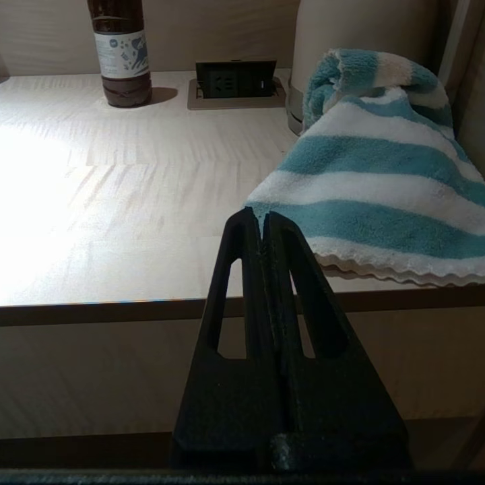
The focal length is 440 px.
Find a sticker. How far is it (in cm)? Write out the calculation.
Pixel: (122, 48)
Edges: (98, 56), (147, 53)
Span in the image = √((147 − 98)² + (56 − 53)²) = 49 px
Real span ≈ 6.2 cm
Depth = focal length × real span / span in the image = 440 × 6.2 / 49 = 55.7 cm
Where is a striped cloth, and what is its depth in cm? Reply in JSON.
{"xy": [376, 184], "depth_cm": 29.8}
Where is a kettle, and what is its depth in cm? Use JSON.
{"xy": [388, 25], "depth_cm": 38.8}
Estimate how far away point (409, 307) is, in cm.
30.2
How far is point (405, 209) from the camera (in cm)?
29.0
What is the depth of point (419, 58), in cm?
40.6
